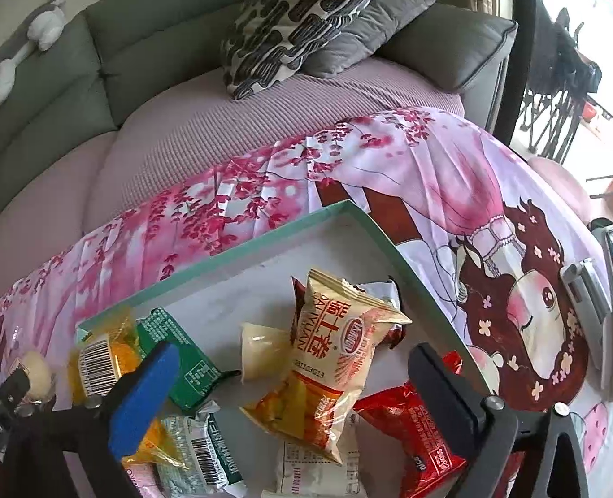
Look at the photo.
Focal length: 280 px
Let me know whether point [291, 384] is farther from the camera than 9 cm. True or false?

True

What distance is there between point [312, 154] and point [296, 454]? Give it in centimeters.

Roughly 30.7 cm

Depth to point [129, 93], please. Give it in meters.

Roughly 0.634 m

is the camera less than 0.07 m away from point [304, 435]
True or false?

False

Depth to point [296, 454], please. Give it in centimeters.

Roughly 13.3 cm

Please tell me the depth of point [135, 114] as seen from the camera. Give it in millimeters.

Roughly 621 mm

